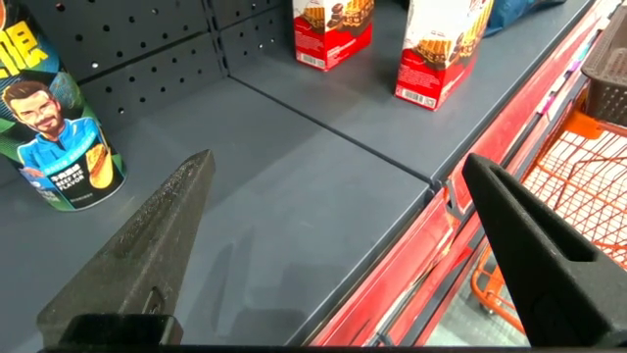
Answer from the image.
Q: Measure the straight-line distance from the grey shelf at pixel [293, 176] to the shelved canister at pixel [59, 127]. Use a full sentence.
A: Taking depth into account, the grey shelf at pixel [293, 176] and the shelved canister at pixel [59, 127] are 16.1 cm apart.
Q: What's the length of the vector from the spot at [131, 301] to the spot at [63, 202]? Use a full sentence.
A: Going straight from the spot at [131, 301] to the spot at [63, 202] covers 21.7 cm.
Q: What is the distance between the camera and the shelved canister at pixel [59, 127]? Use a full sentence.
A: Looking through the camera, the shelved canister at pixel [59, 127] is about 20.9 cm away.
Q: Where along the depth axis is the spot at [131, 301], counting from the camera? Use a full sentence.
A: The camera sees the spot at [131, 301] at a depth of 6.7 cm.
